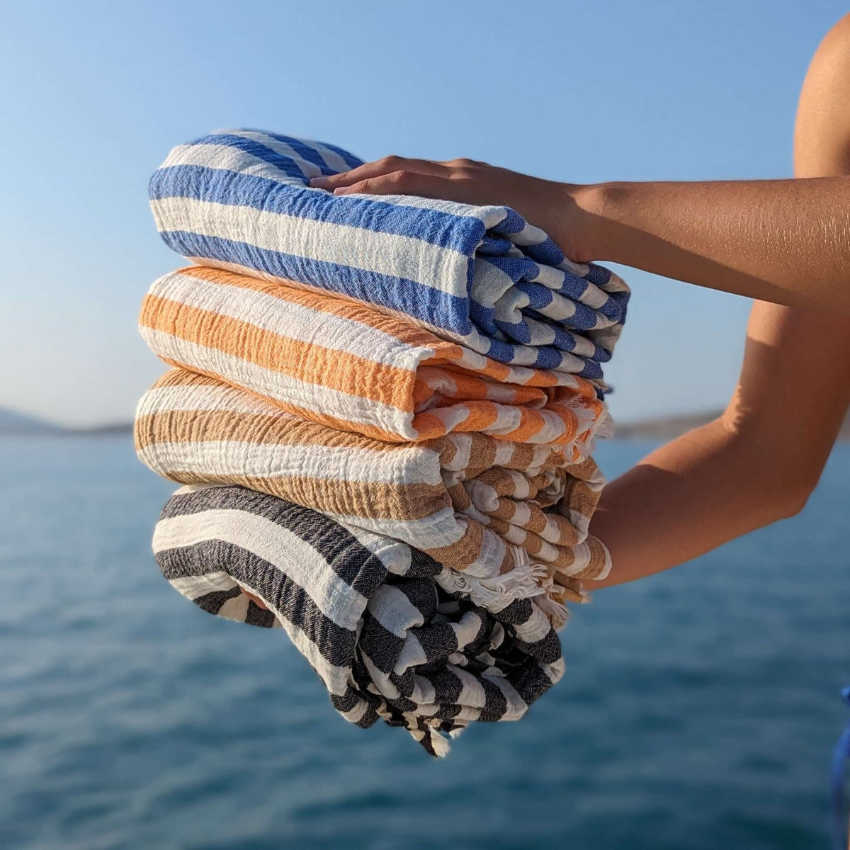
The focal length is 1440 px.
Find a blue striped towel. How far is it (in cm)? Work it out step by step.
Position in the image: (388, 249)
Edges: (157, 171), (620, 331)
Size in pixels = √((620 − 157)² + (331 − 171)²) = 490 px
True size ≈ 31.1 cm
Distance = focal length × true size ÷ size in pixels = 1440 × 31.1 ÷ 490 = 91.4 cm
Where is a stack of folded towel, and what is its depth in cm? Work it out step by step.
Position in the image: (374, 428)
Edges: (242, 134), (506, 717)
Size in pixels = √((506 − 242)² + (717 − 134)²) = 640 px
True size ≈ 41.1 cm
Distance = focal length × true size ÷ size in pixels = 1440 × 41.1 ÷ 640 = 92.5 cm
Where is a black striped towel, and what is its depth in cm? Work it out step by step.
Position in the image: (361, 612)
Edges: (161, 517), (535, 697)
Size in pixels = √((535 − 161)² + (697 − 517)²) = 415 px
True size ≈ 26.8 cm
Distance = focal length × true size ÷ size in pixels = 1440 × 26.8 ÷ 415 = 93.0 cm
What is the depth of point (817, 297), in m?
0.860
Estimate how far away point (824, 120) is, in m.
1.113
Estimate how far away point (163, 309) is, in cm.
101.3
